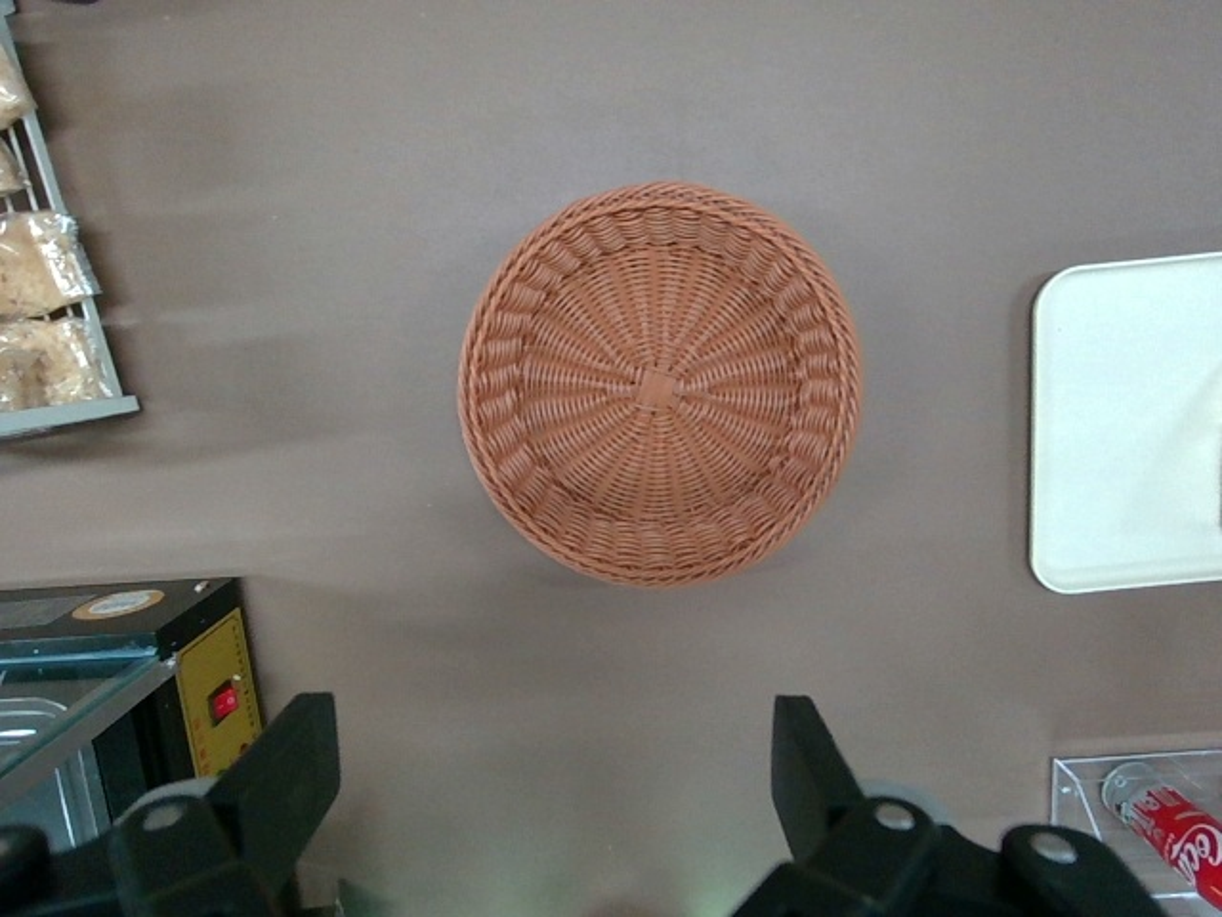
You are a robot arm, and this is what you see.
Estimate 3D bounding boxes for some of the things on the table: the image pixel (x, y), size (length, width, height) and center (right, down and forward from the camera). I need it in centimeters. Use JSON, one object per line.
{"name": "round wicker basket", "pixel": [659, 384], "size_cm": [28.5, 28.1, 6.1], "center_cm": [3.5, -5.1, 56.5]}

